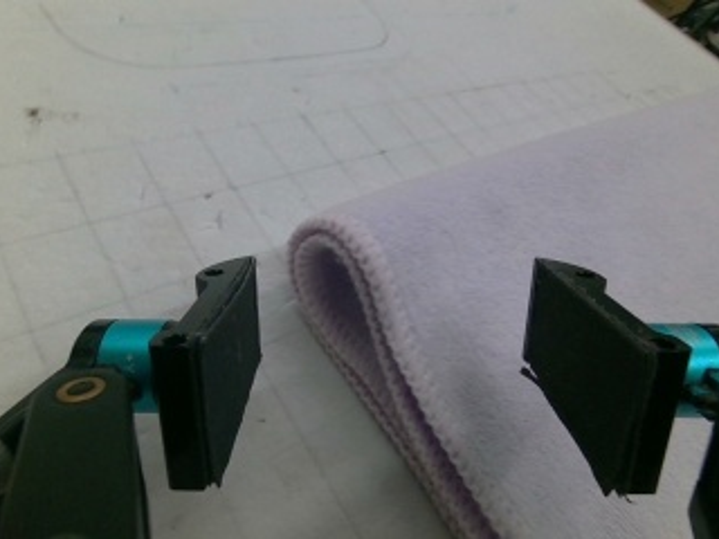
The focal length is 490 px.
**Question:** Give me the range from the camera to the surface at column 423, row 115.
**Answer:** Roughly 19.8 centimeters.

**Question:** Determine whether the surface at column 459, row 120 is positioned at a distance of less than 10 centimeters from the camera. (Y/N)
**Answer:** N.

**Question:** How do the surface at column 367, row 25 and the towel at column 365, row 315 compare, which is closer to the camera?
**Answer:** The towel at column 365, row 315.

